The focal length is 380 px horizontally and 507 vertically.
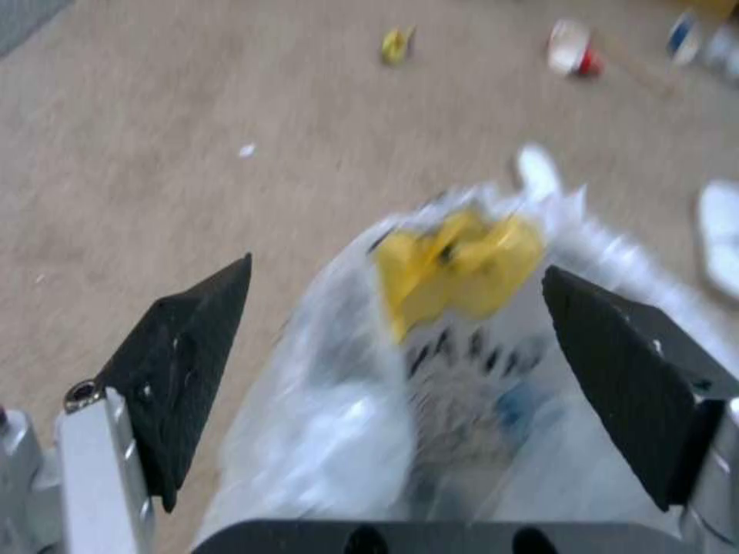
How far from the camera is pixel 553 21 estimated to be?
105.0 centimetres

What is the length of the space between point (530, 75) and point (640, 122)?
269 millimetres

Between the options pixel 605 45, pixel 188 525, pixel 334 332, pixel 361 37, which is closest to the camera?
pixel 334 332

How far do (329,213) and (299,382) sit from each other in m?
0.44

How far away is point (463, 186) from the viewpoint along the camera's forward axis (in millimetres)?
649

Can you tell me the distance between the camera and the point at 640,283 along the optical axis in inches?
8.20

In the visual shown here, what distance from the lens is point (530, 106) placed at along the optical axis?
813 millimetres

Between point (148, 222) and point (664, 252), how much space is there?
0.84 m

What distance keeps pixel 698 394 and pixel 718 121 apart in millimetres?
1228

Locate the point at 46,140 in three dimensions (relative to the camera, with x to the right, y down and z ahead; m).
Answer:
(-0.473, -0.154, 0.542)

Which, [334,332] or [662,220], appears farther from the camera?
[662,220]

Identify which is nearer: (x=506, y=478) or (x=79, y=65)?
(x=506, y=478)

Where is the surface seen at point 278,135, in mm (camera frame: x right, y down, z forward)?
(-151, -182, 625)

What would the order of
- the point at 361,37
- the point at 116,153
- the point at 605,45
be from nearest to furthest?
the point at 116,153 < the point at 361,37 < the point at 605,45

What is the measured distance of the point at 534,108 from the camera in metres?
0.81

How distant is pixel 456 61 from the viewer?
2.786 feet

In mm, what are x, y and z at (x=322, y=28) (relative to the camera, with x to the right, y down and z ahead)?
(-103, -415, 819)

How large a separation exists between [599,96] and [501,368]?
2.866ft

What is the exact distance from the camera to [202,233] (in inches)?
20.10

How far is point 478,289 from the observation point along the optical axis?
20.4cm

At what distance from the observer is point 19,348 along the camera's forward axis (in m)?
0.40

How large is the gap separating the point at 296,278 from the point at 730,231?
77.9cm
